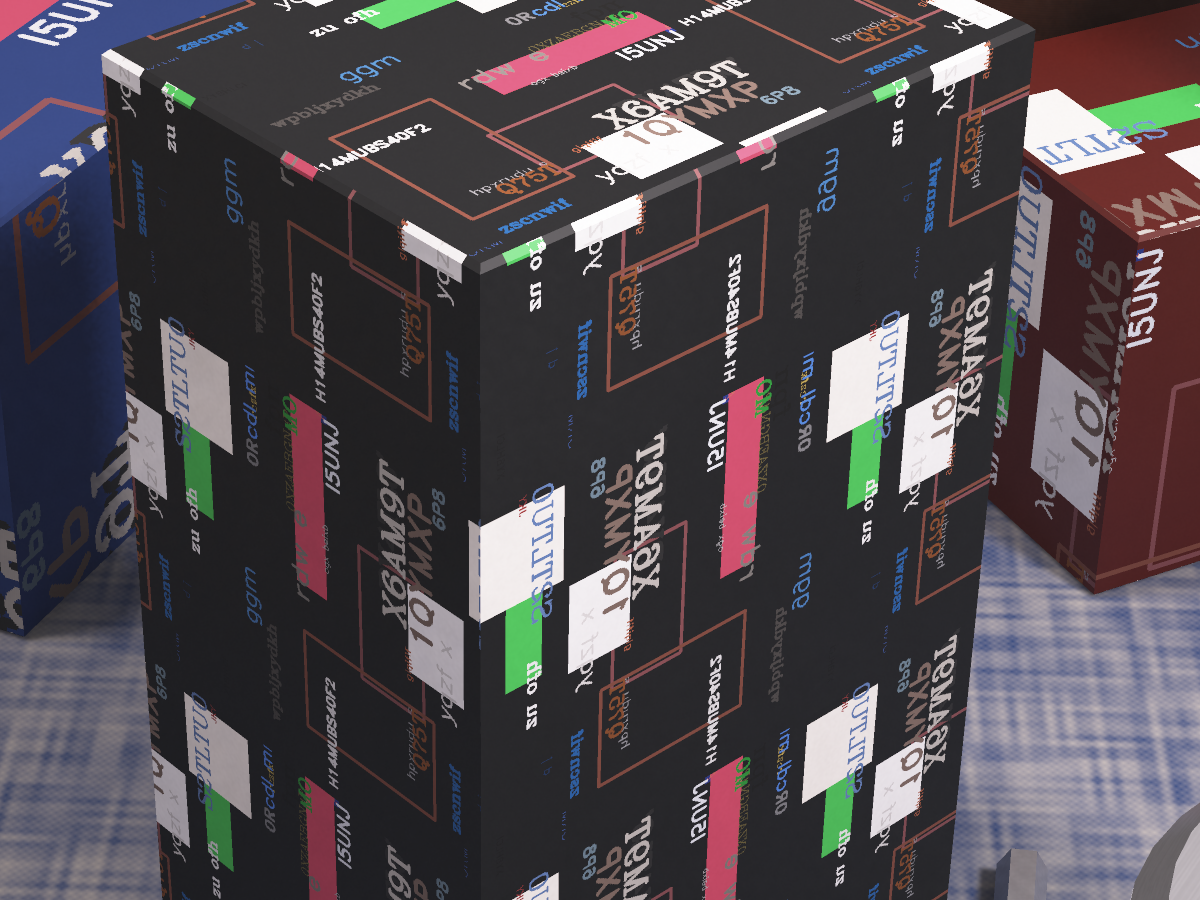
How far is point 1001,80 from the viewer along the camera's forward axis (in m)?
0.40

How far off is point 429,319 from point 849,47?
0.228ft

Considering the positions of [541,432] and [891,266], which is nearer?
[541,432]

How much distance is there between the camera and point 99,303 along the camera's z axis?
0.55 m

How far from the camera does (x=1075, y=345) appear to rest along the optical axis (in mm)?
561

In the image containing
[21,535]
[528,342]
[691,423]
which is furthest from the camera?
[21,535]

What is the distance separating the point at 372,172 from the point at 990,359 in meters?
0.10

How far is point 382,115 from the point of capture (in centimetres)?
38.0

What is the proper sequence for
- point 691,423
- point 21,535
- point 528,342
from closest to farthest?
1. point 528,342
2. point 691,423
3. point 21,535

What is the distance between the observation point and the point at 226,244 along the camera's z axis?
1.274 feet

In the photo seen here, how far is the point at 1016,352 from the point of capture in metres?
0.58

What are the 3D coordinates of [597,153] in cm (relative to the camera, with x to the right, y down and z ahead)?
(0.0, -3.4, 37.4)

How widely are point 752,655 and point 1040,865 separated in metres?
0.11

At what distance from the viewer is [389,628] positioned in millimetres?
393

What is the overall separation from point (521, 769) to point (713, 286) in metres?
0.06

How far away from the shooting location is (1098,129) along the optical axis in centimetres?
56.8

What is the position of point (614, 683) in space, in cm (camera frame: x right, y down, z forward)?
(0.2, 2.9, 40.1)

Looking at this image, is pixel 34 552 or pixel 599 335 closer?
pixel 599 335

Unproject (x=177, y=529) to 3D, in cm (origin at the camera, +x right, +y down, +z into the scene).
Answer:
(-5.5, 1.0, 42.3)

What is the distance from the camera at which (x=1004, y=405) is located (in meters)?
0.59

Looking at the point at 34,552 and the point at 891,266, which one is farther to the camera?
the point at 34,552

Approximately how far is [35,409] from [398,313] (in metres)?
0.19

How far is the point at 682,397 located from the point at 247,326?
5.3cm
